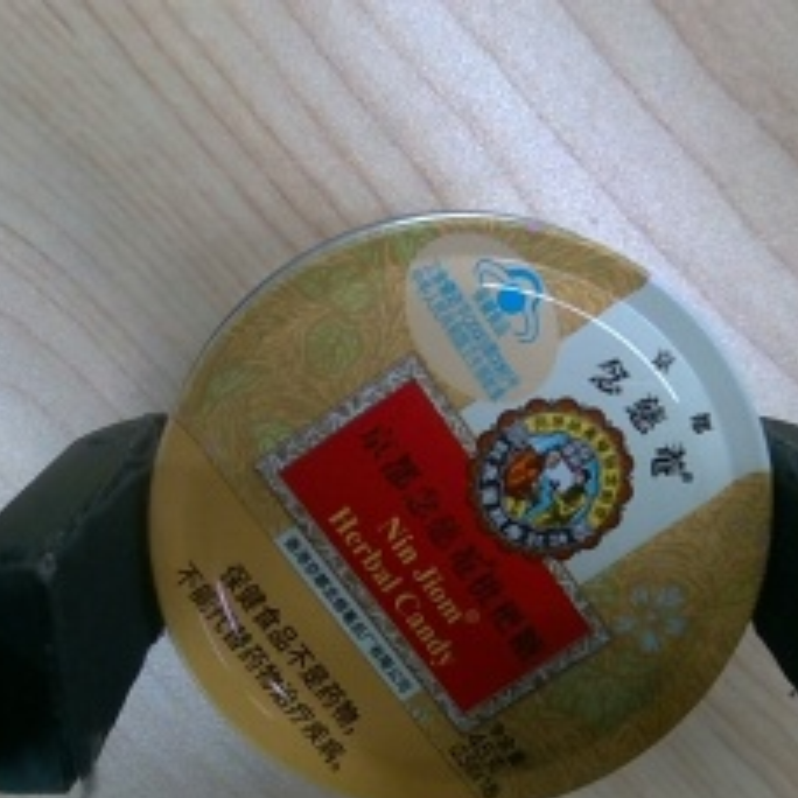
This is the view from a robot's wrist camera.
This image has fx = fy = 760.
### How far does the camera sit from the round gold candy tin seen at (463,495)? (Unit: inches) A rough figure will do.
The depth is 3 inches.

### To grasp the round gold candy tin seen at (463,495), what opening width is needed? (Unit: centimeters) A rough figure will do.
6 centimeters or so.

